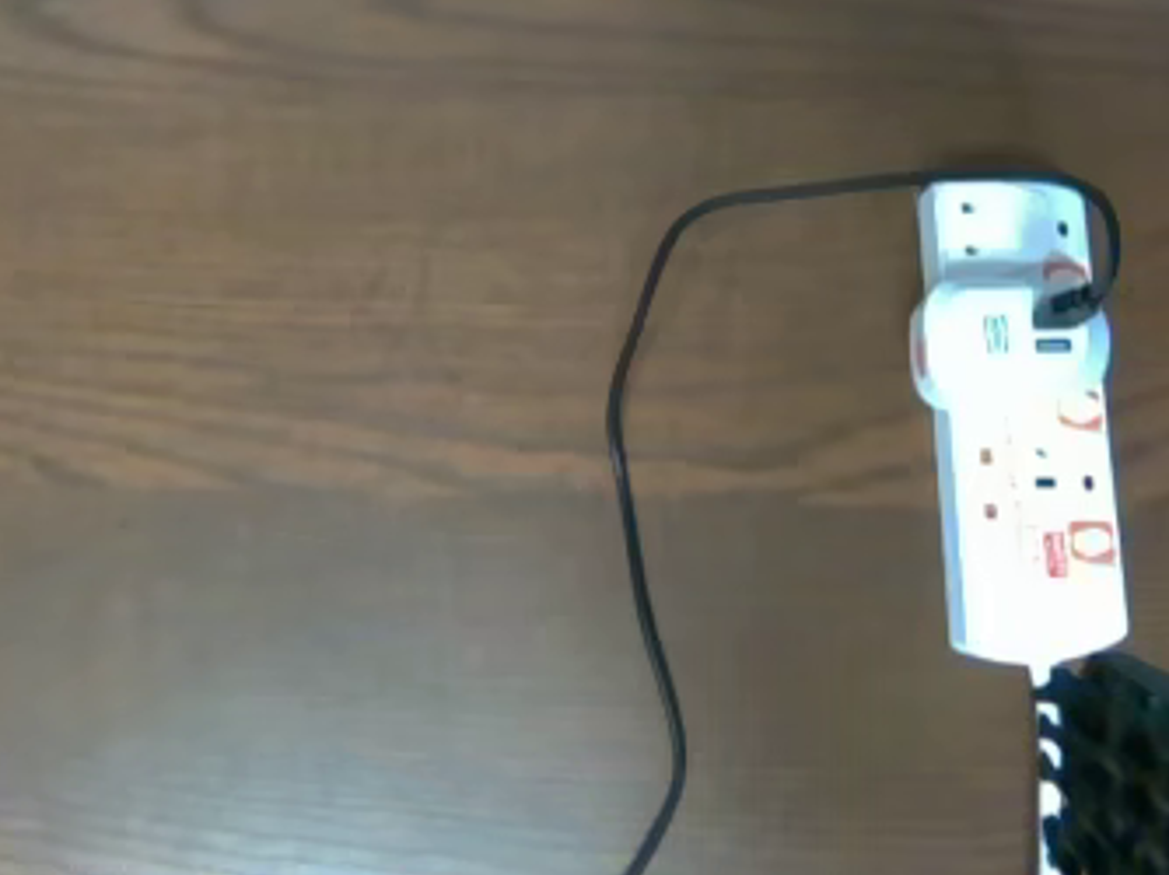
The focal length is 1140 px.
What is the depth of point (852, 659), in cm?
47.6
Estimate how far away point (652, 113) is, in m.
0.536
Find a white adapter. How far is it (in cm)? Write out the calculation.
Position in the image: (1009, 372)
Opposite edges: (999, 183), (1030, 665)
Span in the image = √((1030 − 999)² + (665 − 183)²) = 483 px
Physical span ≈ 19.8 cm
Depth = focal length × physical span ÷ span in the image = 1140 × 19.8 ÷ 483 = 46.7 cm
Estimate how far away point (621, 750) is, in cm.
47.8
